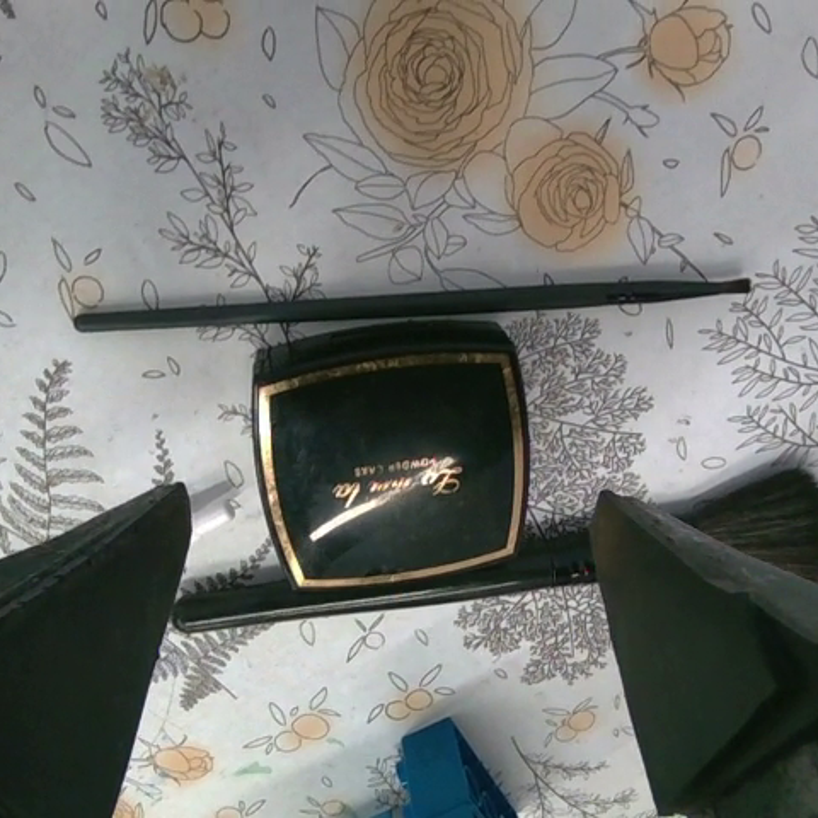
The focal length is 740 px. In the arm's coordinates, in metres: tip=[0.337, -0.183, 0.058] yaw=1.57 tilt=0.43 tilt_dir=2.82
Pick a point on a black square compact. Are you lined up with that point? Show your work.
Black square compact: at (389, 416)
Spot straight below the gripper: (369, 443)
Gap right in the picture ≈ 0.005 m
Gap up in the picture ≈ 0.007 m
Picture right, in the arm's axes = (cos(yaw), sin(yaw)) = (cos(1.57), sin(1.57)) = (0.001, 1.000)
Picture up, in the arm's axes = (-sin(yaw), cos(yaw)) = (-1.000, 0.001)
Move = gap right × picture right + gap up × picture up = 0.005 × (0.001, 1.000) + 0.007 × (-1.000, 0.001) = (-0.007, 0.005) m
New position = tip + move = (0.337, -0.183) + (-0.007, 0.005) = (0.330, -0.178) m
Length of the move = √((-0.007)² + 0.005²) = 0.009 m
Lined up (within 0.02 m)? 0.009 < 0.02, so yes
